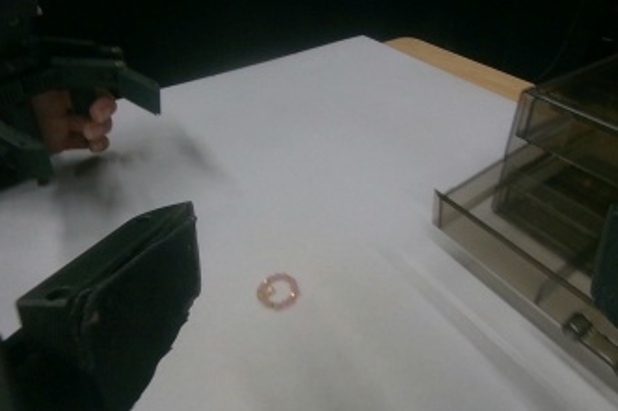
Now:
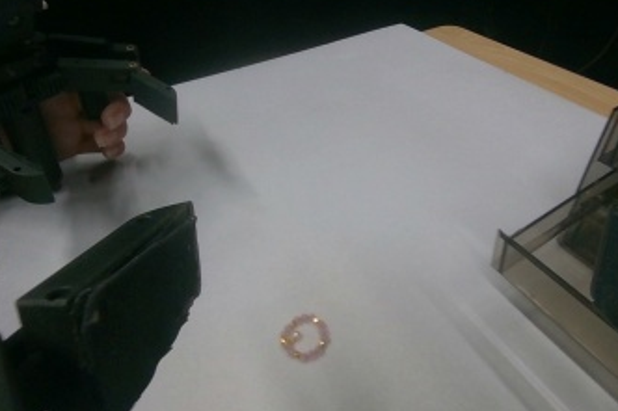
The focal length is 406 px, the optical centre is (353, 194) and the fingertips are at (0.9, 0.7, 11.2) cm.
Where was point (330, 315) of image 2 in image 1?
[299, 272]
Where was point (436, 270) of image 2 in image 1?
[389, 234]
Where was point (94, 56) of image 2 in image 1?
[83, 56]
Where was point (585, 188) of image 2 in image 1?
[507, 157]
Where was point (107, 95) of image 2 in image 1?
[95, 91]
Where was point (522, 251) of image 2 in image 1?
[458, 209]
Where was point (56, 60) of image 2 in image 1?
[49, 59]
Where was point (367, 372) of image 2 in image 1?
[332, 315]
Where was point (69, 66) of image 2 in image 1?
[62, 64]
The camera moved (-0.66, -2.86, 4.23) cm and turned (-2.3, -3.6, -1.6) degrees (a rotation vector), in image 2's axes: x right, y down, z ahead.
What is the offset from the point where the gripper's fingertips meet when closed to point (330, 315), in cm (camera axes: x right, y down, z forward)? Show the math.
In image 1: (299, 272)
Lens distortion: small
Without the rotation = (299, 272) rotated by (2.3, 3.6, 1.6) degrees = (323, 254)
Parallax in y = 254 - 315 = -61 px
Pixels from centre = 254 - 194 = 60 px
Depth = (focal length · move down - pixels from centre · move ahead) / parallax = (406 · (-2.86) - 60 · 4.23) / (-61) = (-1161.16 - 253.8) / (-61) = -1414.96 / (-61) = 23.2 cm
Right of the camera = (x - centre x) · depth / focal length = (330 - 353) · 23.2 / 406 = -1.3 cm
Down from the camera = (y - centre y) · depth / focal length = (315 - 194) · 23.2 / 406 = 6.9 cm
From the fingertips = (right, down, depth) - fingertips = (-1.3, 6.9, 23.2) - (0.9, 0.7, 11.2) = (-2.2, 6.2, 12.0) cm
Would the fingertips close on that exact spot? no
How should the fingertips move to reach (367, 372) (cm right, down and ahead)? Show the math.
In image 1: (332, 315)
Lens distortion: small
Without the rotation = (332, 315) rotated by (2.3, 3.6, 1.6) degrees = (355, 297)
Parallax in y = 297 - 372 = -75 px
Pixels from centre = 297 - 194 = 103 px
Depth = (focal length · move down - pixels from centre · move ahead) / parallax = (406 · (-2.86) - 103 · 4.23) / (-75) = (-1161.16 - 435.69) / (-75) = -1596.85 / (-75) = 21.3 cm
Right of the camera = (x - centre x) · depth / focal length = (367 - 353) · 21.3 / 406 = 0.7 cm
Down from the camera = (y - centre y) · depth / focal length = (372 - 194) · 21.3 / 406 = 9.3 cm
From the fingertips = (right, down, depth) - fingertips = (0.7, 9.3, 21.3) - (0.9, 0.7, 11.2) = (-0.2, 8.6, 10.1) cm
Would the fingertips close on that exact spot? no
